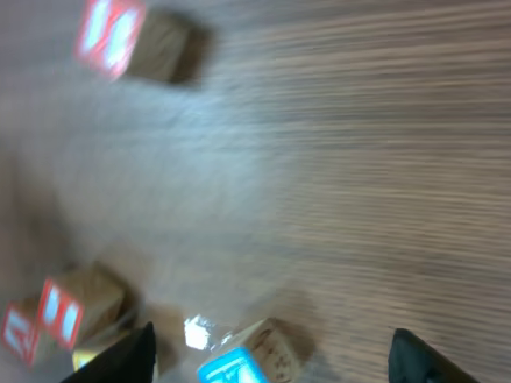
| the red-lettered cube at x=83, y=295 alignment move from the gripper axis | left 10.2 centimetres and down 5.5 centimetres |
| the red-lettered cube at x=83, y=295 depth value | 20.2 centimetres |
